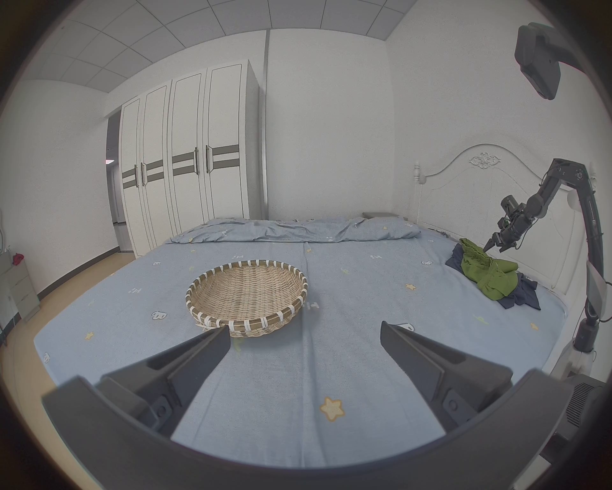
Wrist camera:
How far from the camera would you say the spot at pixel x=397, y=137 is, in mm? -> About 1577 mm.
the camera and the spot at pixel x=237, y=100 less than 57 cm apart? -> No.
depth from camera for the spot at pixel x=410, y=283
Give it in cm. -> About 48 cm.
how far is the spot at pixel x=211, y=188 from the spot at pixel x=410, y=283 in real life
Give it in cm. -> About 155 cm.
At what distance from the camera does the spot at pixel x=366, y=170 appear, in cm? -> About 179 cm.
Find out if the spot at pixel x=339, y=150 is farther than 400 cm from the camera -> No.
